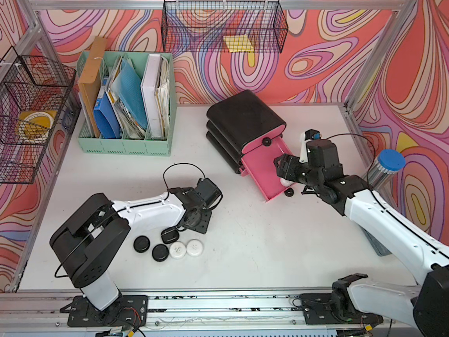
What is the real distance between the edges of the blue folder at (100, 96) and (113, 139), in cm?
16.0
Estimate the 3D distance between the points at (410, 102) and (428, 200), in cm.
30.3
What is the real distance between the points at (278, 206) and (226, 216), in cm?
17.3
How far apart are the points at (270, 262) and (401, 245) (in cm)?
42.7
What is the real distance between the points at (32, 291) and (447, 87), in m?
1.259
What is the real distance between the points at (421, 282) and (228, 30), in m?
0.866
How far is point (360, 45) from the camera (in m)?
1.054
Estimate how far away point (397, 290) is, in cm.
53.9
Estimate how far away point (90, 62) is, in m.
0.879
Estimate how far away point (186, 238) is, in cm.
87.3
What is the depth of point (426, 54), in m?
0.842
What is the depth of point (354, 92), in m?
1.195
